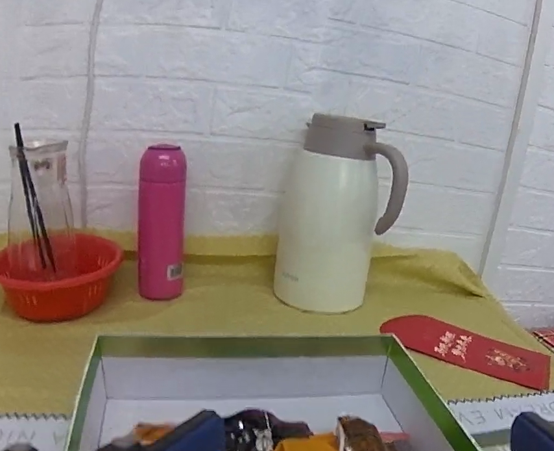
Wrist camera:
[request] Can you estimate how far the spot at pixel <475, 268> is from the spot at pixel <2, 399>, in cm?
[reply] 75 cm.
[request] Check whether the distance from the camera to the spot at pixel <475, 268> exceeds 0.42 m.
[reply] Yes.
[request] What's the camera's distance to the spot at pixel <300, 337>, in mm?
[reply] 426 mm.
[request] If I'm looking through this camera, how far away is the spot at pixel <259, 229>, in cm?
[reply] 72 cm.
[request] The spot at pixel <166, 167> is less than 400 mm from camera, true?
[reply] No.
